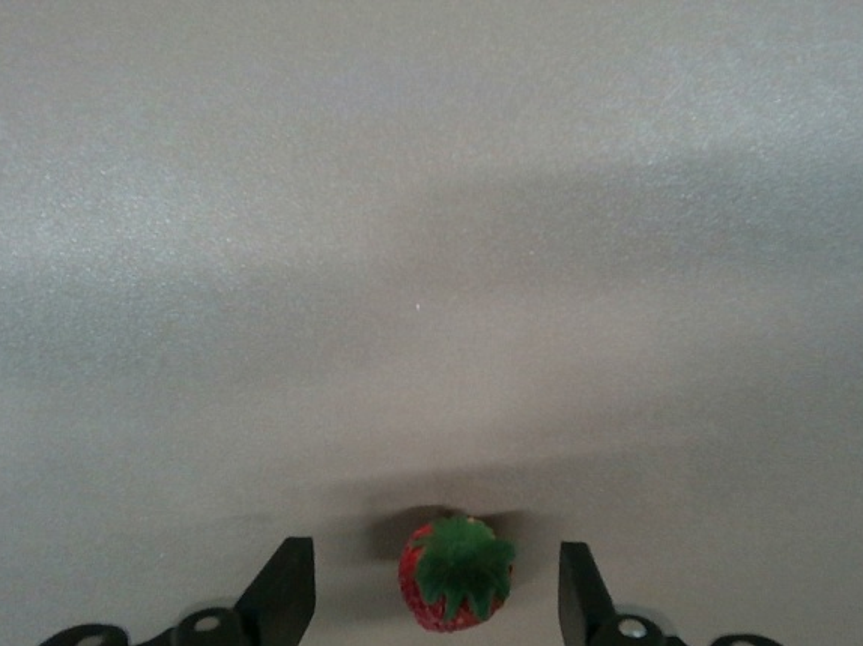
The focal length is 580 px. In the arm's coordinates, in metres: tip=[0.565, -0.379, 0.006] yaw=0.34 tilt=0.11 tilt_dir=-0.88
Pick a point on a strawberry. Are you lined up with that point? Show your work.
Strawberry: pixel (457, 573)
Going straight down, the gripper lands at: (435, 587)
Gap right in the image ~ 0.006 m
Gap up in the image ~ 0.009 m
Image right, in the arm's axes = (cos(yaw), sin(yaw)) = (cos(0.34), sin(0.34)) = (0.943, 0.333)
Image up, in the arm's axes = (-sin(yaw), cos(yaw)) = (-0.333, 0.943)
Move = gap right * image right + gap up * image up = 0.006 * (0.943, 0.333) + 0.009 * (-0.333, 0.943) = (0.003, 0.010) m
New position = tip + move = (0.565, -0.379) + (0.003, 0.010) = (0.568, -0.369) m
Distance to move = sqrt(0.003**2 + 0.010**2) = 0.010 m
Lined up (within 0.02 m)? 0.010 < 0.02, so yes
